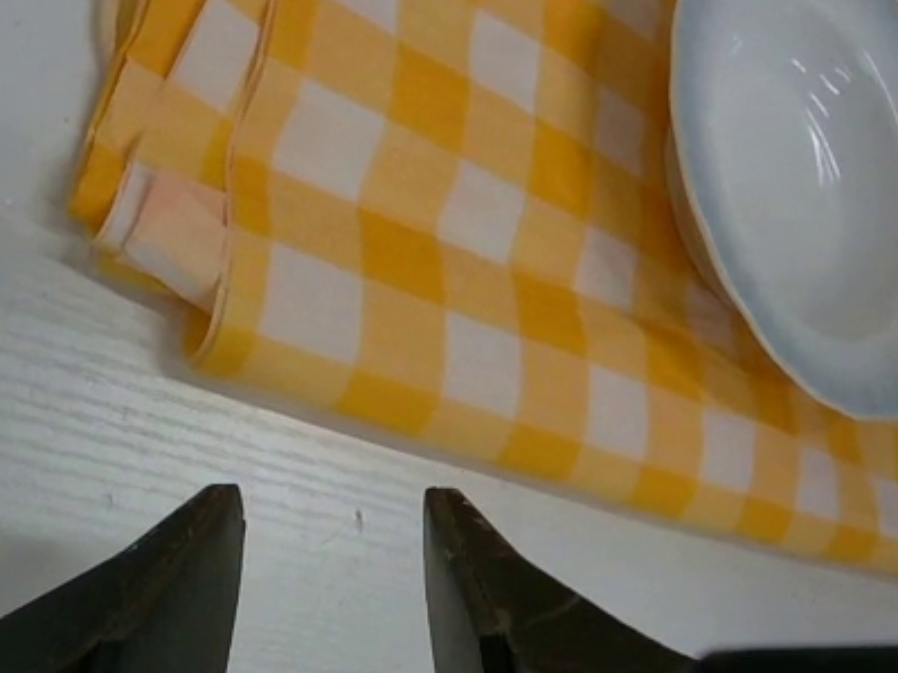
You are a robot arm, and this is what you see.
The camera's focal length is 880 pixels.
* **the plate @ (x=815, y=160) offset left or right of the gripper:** 180 mm to the right
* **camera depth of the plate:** 346 mm
